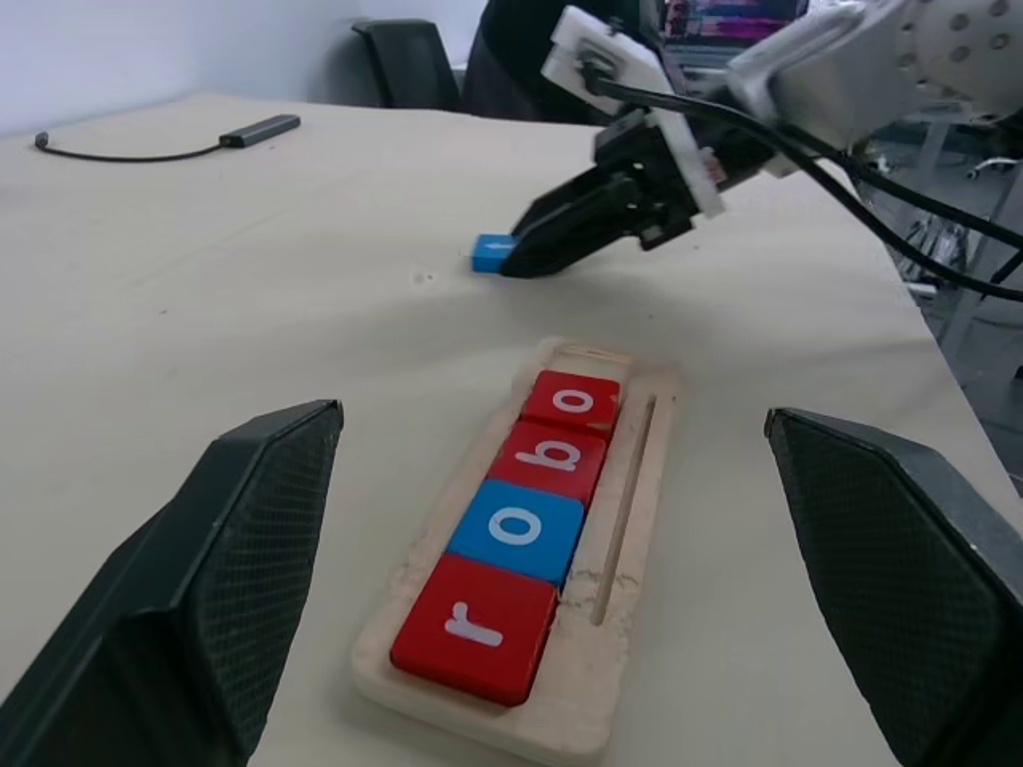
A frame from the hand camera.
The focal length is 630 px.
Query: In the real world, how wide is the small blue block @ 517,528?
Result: 3.0 cm
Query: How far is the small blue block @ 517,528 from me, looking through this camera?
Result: 16.5 cm
